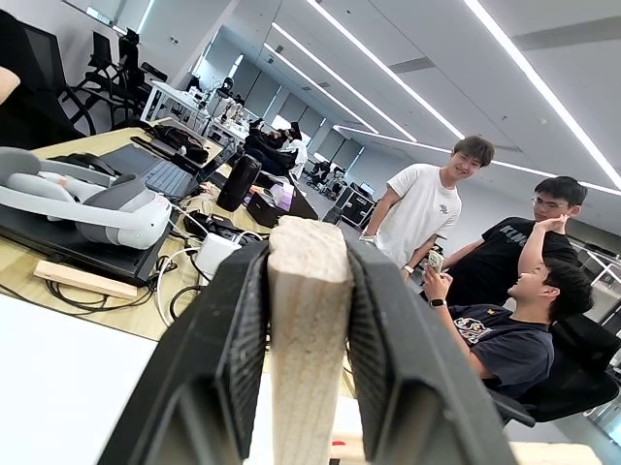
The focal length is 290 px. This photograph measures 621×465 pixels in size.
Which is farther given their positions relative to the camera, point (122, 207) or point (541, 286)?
point (541, 286)

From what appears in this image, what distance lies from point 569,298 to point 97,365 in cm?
136.2

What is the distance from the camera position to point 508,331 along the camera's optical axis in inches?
43.48

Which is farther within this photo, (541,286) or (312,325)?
(541,286)

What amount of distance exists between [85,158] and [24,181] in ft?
1.126

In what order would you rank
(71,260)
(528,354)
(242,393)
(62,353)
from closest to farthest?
(242,393)
(62,353)
(71,260)
(528,354)

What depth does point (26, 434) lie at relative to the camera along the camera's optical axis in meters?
0.264

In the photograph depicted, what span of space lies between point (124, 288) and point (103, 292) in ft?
0.095

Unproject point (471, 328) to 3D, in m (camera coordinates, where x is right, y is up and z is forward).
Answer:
(0.668, -0.362, 1.214)

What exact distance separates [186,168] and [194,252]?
0.681 meters

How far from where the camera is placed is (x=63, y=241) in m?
0.471

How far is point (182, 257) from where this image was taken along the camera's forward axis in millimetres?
665

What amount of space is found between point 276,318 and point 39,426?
1.153 ft

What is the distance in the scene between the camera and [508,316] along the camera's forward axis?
1.166 metres

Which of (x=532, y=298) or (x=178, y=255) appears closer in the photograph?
(x=178, y=255)

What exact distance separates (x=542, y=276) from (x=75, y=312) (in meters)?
1.378

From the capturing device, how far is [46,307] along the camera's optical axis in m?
0.391

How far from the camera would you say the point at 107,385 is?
346 mm

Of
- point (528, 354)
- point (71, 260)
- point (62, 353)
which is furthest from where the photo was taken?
point (528, 354)

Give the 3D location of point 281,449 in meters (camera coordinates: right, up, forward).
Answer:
(-0.010, -0.074, 0.104)

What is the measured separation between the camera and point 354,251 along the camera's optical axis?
83 mm

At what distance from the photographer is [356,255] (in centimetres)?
8.1

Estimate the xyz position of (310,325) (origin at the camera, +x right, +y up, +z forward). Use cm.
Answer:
(0.0, -2.4, 8.2)
